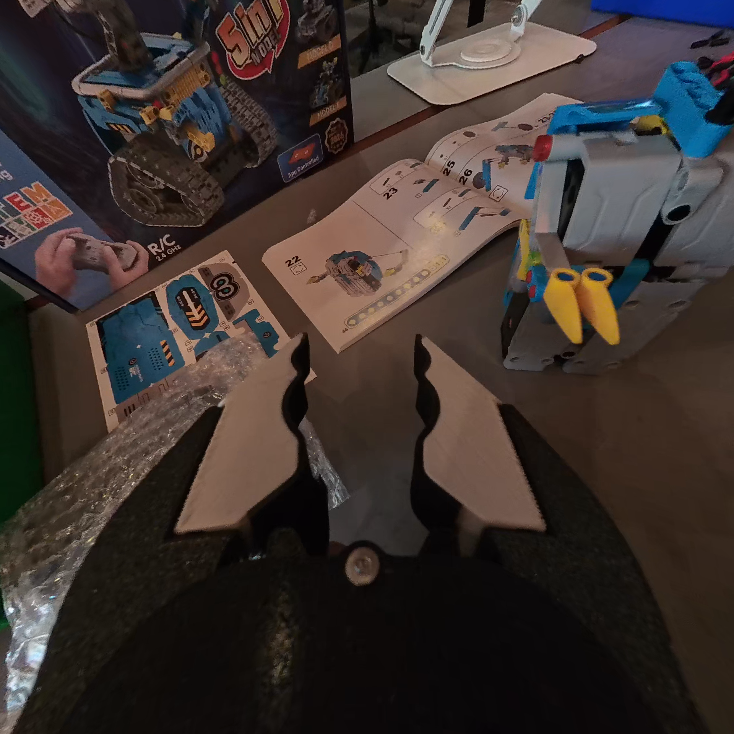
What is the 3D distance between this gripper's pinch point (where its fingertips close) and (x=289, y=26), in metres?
0.263

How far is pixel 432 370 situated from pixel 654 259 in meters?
0.088

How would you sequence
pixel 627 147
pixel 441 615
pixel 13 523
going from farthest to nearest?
pixel 13 523
pixel 627 147
pixel 441 615

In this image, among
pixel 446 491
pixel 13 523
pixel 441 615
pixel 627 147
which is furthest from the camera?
pixel 13 523

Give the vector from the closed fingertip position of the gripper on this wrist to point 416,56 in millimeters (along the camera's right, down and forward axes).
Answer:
(69, -421, 280)

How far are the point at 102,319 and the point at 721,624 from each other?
0.410 m

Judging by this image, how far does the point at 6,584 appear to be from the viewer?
0.391 ft

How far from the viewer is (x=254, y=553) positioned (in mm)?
66

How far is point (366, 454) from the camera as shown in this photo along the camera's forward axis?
17.2cm

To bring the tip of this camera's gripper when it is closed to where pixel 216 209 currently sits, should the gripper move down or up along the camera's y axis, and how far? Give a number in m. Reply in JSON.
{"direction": "up", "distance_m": 0.131}

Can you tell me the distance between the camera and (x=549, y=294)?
0.092 m

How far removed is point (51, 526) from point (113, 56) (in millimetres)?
261

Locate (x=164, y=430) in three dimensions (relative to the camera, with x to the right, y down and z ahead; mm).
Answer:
(-97, 30, 147)

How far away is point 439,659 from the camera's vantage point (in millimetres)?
42

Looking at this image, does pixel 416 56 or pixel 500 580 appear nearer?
pixel 500 580

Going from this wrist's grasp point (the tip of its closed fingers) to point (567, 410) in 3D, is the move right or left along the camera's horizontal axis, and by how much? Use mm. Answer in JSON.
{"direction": "right", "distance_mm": 110}

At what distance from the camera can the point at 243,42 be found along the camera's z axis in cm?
22.1

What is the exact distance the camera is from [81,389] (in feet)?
0.732

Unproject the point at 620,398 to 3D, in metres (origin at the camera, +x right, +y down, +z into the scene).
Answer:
(0.139, 0.017, 0.168)

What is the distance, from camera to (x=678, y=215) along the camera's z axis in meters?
0.096

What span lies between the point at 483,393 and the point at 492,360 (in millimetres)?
103

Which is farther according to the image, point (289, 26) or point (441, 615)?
point (289, 26)

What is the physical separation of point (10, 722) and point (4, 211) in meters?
0.262

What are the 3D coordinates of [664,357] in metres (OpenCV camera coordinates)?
(0.171, -0.005, 0.176)

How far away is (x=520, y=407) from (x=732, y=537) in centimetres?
9.6

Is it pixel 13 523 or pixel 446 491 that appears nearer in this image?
pixel 446 491

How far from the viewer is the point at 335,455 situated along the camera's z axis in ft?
0.572
